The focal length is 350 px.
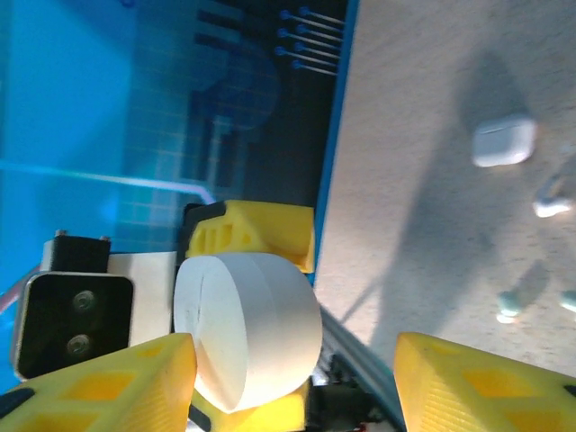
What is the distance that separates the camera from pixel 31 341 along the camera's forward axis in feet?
0.441

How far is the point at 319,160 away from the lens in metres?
0.782

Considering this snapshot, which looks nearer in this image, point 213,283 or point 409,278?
point 213,283

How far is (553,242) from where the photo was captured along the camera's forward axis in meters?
0.282

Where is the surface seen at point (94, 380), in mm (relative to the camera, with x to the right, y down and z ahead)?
(-39, 32, 71)

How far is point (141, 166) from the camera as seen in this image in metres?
0.680

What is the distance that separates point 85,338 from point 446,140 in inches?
16.03

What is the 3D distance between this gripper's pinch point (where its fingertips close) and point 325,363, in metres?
0.604

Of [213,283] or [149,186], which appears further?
[149,186]

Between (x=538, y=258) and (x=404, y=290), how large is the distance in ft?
0.604

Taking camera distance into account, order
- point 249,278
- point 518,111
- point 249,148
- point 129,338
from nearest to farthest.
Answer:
point 249,278
point 129,338
point 518,111
point 249,148

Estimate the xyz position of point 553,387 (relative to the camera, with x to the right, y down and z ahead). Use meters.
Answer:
(0.047, 0.030, 0.062)

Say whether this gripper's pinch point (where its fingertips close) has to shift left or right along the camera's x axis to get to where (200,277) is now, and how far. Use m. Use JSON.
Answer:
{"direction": "left", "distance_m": 0.027}

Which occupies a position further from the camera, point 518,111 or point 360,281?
point 360,281

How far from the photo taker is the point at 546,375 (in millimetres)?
66

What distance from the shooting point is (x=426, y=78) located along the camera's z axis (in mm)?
462

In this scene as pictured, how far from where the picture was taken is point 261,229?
11.8 centimetres

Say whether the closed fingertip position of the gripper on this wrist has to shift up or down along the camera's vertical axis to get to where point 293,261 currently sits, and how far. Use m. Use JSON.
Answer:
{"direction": "up", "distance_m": 0.021}

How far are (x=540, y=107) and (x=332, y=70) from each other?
0.526 meters

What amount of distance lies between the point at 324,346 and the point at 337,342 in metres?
0.058

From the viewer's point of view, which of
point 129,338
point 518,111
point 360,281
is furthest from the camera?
point 360,281

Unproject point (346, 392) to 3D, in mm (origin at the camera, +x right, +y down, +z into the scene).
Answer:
(81, 248, 502)

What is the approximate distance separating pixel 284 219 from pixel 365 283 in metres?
0.451

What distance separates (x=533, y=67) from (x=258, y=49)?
531 mm

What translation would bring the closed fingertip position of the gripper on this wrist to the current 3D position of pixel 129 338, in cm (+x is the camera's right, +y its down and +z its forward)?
(-7.2, 1.8, 6.2)

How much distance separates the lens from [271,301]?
0.083 metres

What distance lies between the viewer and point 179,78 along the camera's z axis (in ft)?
2.229
